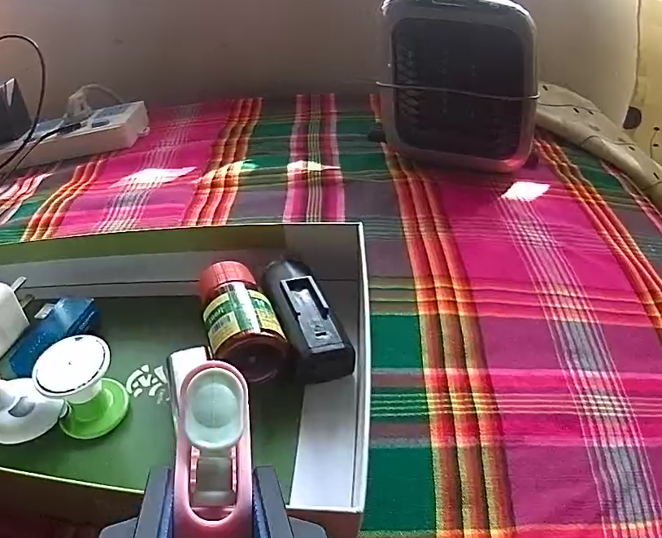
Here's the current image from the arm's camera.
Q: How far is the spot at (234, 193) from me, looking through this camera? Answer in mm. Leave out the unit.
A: 354
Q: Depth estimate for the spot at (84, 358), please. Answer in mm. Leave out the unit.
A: 179
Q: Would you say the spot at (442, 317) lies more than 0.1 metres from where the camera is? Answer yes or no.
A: yes
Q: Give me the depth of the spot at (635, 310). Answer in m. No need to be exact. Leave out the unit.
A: 0.25
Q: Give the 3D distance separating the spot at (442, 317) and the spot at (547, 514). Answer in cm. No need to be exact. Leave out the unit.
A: 11
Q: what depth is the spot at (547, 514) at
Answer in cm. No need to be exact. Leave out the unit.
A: 16
